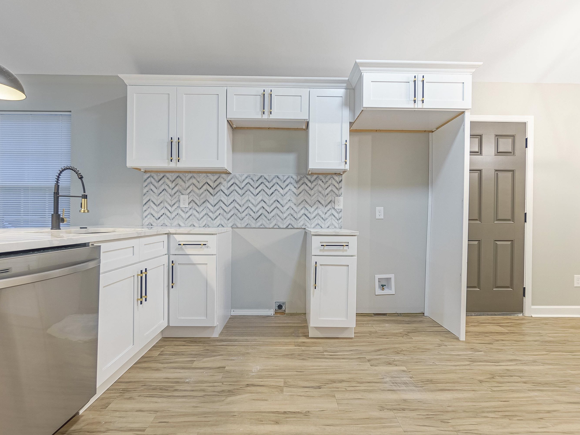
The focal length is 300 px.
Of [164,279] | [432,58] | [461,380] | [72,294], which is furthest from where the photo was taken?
[432,58]

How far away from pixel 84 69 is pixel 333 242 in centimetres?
293

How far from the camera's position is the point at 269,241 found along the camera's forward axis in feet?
10.1

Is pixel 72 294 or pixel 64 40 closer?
pixel 72 294

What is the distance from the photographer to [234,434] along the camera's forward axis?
137cm

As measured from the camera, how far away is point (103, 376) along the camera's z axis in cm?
156

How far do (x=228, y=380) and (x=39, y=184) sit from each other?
2792 mm

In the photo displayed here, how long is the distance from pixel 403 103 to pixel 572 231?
7.92 ft

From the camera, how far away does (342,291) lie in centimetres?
245

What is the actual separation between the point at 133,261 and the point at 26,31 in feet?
8.16

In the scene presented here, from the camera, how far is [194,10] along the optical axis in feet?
8.32

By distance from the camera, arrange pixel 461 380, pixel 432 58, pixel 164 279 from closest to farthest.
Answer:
pixel 461 380, pixel 164 279, pixel 432 58

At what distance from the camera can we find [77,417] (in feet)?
4.88

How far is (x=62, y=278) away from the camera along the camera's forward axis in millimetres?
1246

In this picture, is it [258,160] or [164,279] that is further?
[258,160]

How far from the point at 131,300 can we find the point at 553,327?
142 inches

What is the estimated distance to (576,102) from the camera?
312cm

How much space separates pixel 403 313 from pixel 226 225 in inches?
81.2

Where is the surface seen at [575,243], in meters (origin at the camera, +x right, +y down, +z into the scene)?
(3.02, 0.27, 3.11)

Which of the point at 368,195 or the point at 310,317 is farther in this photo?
the point at 368,195

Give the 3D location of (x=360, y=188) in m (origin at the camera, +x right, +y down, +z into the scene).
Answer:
(0.74, -0.30, 3.12)

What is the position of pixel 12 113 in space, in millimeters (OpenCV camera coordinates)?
(-2747, -1030, 3035)

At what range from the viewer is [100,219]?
3.04 meters
